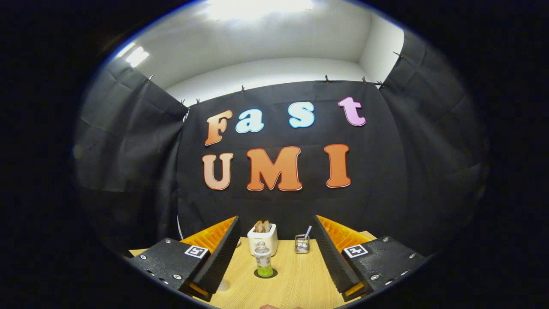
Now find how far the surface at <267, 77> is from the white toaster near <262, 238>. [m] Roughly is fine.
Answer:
about 2.12 m
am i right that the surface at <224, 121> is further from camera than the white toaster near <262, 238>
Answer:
yes
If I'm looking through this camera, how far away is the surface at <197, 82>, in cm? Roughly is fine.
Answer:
about 198 cm
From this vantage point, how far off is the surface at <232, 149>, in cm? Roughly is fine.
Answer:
about 95 cm
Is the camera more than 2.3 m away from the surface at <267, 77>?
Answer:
no
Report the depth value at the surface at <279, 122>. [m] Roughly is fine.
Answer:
about 0.92 m
